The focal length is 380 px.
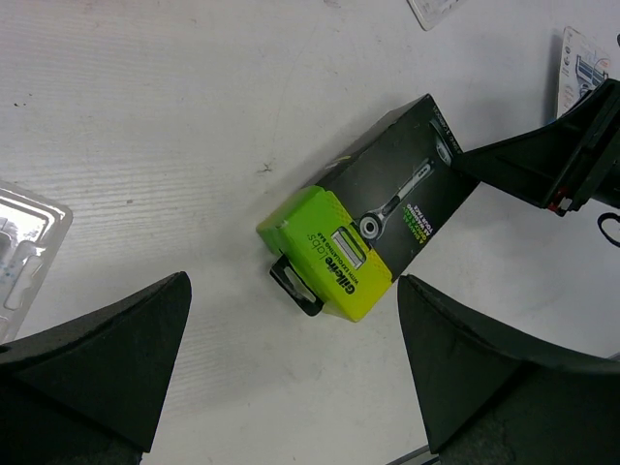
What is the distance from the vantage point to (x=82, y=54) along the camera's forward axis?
0.259 metres

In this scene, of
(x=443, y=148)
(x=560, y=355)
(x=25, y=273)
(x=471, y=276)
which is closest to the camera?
(x=560, y=355)

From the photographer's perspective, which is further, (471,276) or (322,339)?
(471,276)

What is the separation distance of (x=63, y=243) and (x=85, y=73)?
4.64 inches

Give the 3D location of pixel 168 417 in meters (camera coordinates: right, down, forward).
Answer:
(-0.103, 0.133, 0.279)

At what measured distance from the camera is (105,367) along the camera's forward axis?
88 mm

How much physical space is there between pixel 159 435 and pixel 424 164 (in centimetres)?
29.6

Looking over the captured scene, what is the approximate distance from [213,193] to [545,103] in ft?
1.459

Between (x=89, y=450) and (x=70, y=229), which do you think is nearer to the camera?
(x=89, y=450)

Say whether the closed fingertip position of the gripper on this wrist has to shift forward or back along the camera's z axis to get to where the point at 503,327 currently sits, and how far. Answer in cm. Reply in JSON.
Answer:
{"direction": "back", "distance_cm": 5.8}

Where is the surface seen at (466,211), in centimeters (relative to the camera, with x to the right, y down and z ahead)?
(17.4, -2.8, 41.8)

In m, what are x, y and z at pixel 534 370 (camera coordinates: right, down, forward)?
(0.036, 0.022, 0.061)

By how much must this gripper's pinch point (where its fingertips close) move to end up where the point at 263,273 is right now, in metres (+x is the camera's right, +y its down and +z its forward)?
(-0.032, 0.013, 0.164)

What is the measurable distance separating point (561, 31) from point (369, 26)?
1.044 ft

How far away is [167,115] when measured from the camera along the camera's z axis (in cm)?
28.2

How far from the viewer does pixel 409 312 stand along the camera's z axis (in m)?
0.134

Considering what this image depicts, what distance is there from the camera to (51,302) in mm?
249

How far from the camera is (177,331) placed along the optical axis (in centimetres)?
13.7

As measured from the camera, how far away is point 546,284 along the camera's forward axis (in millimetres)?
478

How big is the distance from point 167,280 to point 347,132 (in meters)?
0.260

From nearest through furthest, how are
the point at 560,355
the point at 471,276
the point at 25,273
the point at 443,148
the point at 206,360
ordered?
the point at 560,355 → the point at 25,273 → the point at 206,360 → the point at 443,148 → the point at 471,276

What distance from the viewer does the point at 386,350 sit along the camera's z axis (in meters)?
0.366

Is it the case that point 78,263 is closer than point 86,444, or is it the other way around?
point 86,444

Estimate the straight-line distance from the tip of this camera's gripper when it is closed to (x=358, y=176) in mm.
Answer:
162

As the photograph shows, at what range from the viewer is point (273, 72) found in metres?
0.320

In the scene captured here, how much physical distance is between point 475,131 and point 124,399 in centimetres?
43.5

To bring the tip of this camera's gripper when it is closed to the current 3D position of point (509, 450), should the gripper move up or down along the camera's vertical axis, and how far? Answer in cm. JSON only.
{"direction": "down", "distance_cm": 2.3}
